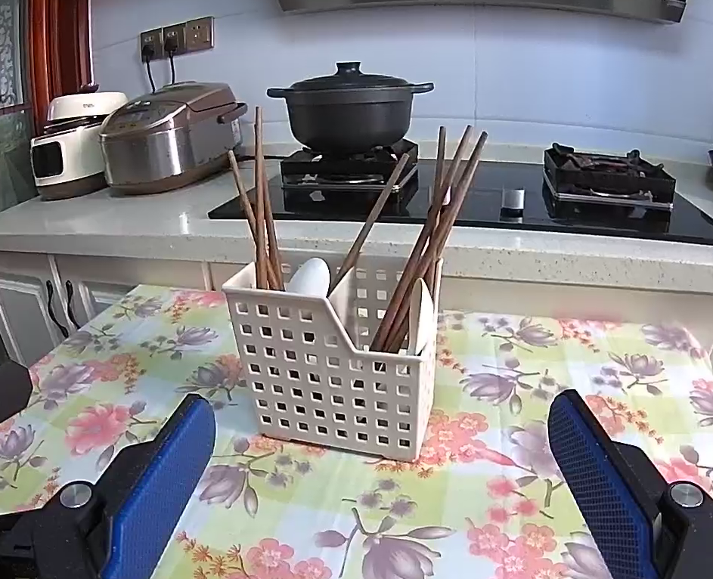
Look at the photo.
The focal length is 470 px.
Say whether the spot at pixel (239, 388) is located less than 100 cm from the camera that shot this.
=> yep
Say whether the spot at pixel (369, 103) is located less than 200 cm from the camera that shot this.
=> yep
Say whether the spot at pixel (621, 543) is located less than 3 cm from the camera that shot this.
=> nope
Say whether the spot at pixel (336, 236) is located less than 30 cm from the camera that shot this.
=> nope
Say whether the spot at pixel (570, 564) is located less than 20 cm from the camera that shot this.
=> nope
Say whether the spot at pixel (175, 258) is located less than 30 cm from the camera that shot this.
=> nope
